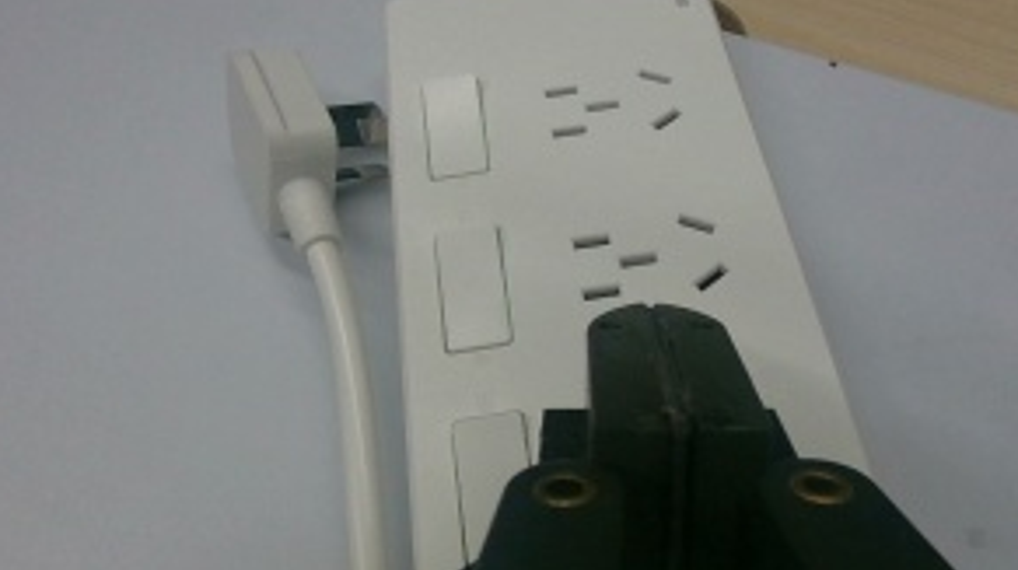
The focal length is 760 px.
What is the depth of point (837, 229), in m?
0.19
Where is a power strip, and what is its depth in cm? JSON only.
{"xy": [585, 204], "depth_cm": 16.9}
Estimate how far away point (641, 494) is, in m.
0.08
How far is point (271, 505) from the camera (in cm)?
16.5
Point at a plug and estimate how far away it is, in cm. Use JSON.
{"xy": [281, 134], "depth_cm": 16.9}
